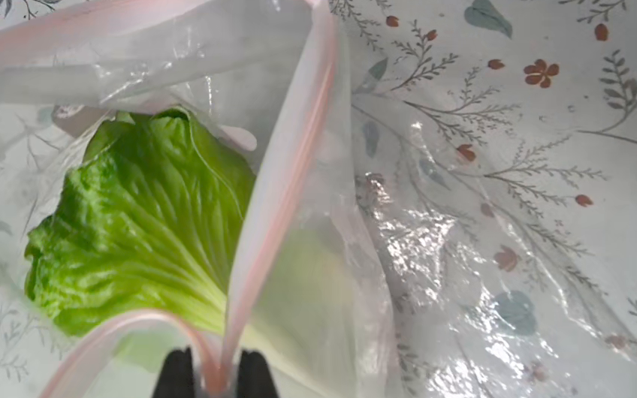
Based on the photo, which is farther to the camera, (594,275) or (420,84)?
(420,84)

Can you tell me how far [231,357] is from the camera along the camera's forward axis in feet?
0.33

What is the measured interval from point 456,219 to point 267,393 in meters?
0.24

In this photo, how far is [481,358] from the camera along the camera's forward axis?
0.29 metres

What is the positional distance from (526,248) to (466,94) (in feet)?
0.29

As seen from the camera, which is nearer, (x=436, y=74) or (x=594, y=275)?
(x=594, y=275)

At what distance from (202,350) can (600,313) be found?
242 mm

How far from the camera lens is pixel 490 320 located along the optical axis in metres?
0.30

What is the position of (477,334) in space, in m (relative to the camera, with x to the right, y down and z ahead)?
(0.077, 0.061, 0.298)

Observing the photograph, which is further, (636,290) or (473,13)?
(473,13)

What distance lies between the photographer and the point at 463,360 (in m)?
0.30

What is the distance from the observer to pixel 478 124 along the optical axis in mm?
318

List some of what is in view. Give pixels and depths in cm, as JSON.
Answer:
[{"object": "zip-top bag", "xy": [421, 230], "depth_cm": 31.5}]

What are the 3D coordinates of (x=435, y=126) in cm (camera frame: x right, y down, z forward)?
(6.8, -4.3, 32.5)

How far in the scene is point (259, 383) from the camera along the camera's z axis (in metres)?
0.09

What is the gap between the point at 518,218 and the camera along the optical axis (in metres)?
0.30

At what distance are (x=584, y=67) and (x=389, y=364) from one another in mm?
187

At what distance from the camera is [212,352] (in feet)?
0.34
